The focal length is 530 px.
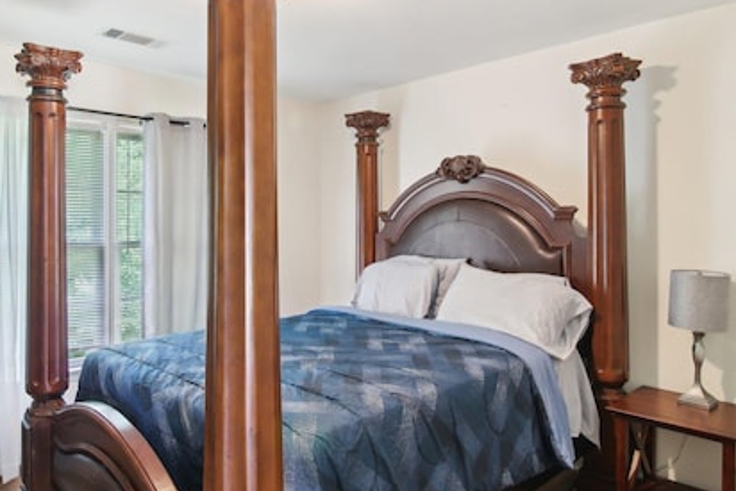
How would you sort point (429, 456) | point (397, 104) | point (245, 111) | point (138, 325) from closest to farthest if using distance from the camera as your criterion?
point (245, 111) → point (429, 456) → point (138, 325) → point (397, 104)

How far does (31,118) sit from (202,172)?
137cm

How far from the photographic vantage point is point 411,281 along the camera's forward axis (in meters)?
3.28

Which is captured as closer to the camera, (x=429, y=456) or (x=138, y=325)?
(x=429, y=456)

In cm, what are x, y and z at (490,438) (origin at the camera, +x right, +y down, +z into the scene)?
(46, 74, 218)

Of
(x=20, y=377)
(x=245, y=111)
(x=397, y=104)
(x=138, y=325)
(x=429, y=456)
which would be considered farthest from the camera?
(x=397, y=104)

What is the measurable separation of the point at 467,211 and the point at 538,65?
0.97 m

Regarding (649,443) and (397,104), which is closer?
(649,443)

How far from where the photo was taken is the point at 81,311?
3.15 meters

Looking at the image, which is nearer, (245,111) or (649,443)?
(245,111)

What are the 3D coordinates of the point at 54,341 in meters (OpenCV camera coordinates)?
(-1.48, 0.46, 2.35)

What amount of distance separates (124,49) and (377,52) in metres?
1.52

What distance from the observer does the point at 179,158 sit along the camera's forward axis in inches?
136

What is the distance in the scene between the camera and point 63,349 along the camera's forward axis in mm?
2380

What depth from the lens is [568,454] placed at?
249cm

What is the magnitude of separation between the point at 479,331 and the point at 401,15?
5.31 ft

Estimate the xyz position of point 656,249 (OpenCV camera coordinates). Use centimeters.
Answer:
(145, 1, 297)

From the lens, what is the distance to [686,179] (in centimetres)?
287

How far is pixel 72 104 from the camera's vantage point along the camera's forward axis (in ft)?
10.0

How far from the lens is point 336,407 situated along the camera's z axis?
1753 mm

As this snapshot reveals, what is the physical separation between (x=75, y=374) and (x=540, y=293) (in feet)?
9.10

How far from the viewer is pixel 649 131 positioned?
2.96 metres

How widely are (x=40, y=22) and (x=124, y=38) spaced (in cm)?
43
